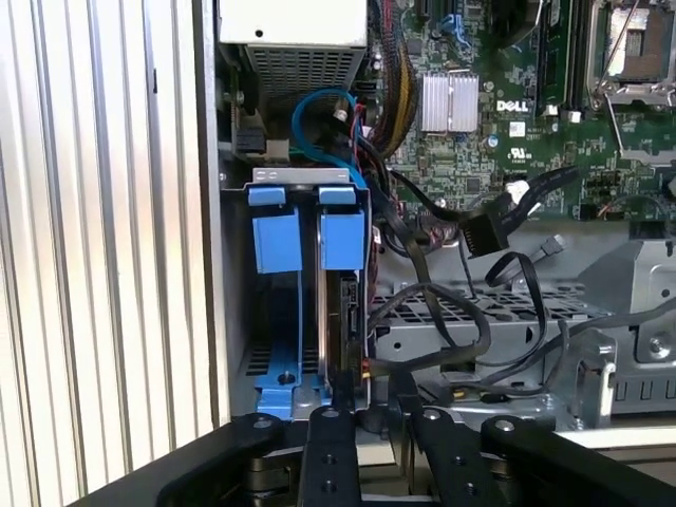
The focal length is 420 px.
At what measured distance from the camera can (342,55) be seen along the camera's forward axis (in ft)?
0.61

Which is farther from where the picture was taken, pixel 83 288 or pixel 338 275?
pixel 83 288

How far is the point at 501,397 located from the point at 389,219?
134 mm

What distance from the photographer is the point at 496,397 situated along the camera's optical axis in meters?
0.26

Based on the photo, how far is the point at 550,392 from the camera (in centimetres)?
26.3

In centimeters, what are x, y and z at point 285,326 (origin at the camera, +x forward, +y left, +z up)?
(32.9, 4.2, -5.4)

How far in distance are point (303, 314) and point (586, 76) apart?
11.67 inches

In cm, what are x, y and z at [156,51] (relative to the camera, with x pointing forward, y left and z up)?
(32.3, 14.2, 16.2)

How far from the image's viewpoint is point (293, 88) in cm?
23.8

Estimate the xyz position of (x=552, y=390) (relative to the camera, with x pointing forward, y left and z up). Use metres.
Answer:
(0.263, -0.136, -0.084)

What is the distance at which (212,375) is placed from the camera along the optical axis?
0.19 m

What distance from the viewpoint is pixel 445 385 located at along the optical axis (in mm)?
253

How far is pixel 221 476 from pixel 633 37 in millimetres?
420

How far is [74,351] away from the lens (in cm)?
34.6

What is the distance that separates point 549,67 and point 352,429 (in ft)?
1.06

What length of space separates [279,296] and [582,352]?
216 millimetres

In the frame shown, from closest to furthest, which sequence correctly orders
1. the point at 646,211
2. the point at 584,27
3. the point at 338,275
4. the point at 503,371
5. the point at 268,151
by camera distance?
1. the point at 338,275
2. the point at 268,151
3. the point at 503,371
4. the point at 584,27
5. the point at 646,211

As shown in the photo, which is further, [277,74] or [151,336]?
[151,336]

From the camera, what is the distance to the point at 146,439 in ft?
1.19

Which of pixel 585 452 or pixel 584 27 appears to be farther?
pixel 584 27

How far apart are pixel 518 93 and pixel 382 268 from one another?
0.580 feet

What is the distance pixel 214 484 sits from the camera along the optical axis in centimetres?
9.3

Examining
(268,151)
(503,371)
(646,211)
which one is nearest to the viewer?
(268,151)
